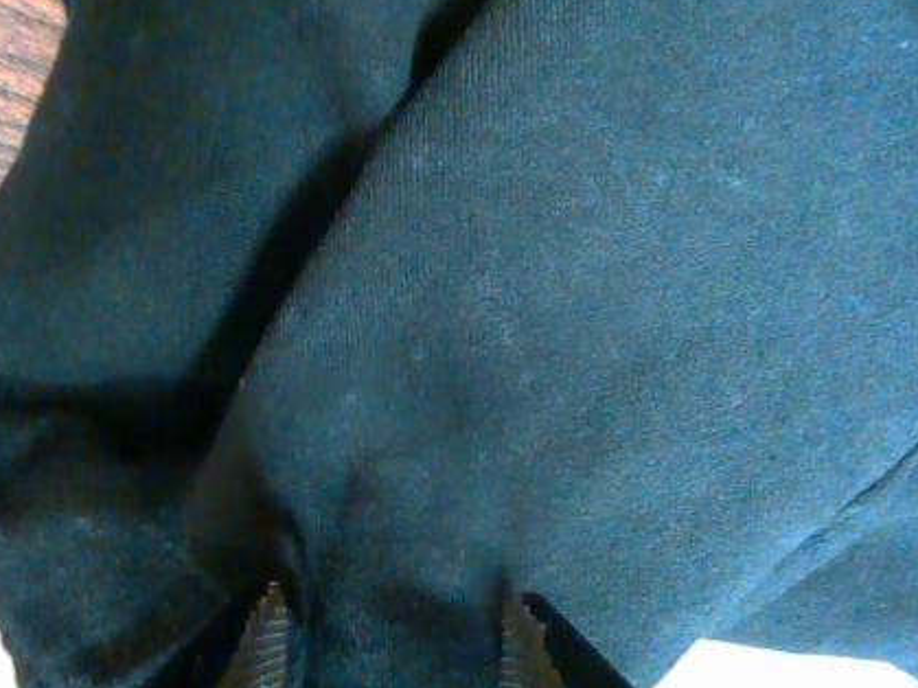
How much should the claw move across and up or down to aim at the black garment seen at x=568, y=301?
Right 2.3 cm, up 3.9 cm.
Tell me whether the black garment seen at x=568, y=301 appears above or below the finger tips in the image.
Above.
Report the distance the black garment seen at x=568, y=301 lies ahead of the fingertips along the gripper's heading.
Approximately 1.8 cm.
